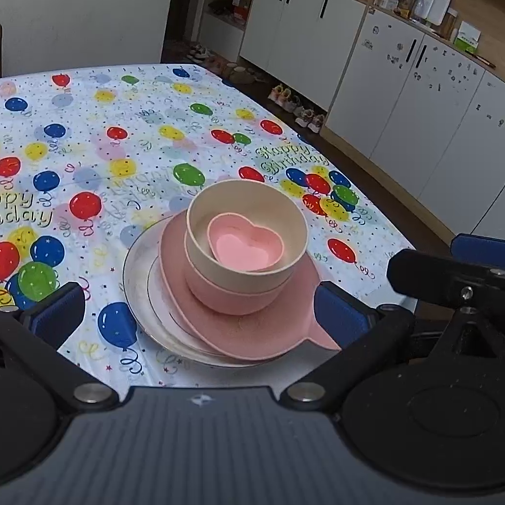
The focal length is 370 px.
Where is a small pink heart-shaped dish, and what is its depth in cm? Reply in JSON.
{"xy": [246, 243], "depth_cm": 36.2}
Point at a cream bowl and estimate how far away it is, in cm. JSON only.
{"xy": [204, 225], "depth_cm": 35.5}
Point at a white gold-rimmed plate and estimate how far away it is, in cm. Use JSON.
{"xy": [136, 297], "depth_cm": 34.6}
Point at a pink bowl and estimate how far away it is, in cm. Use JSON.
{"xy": [228, 296], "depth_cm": 31.7}
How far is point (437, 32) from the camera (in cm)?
172.5
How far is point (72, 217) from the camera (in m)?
0.442
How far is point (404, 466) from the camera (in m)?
0.037
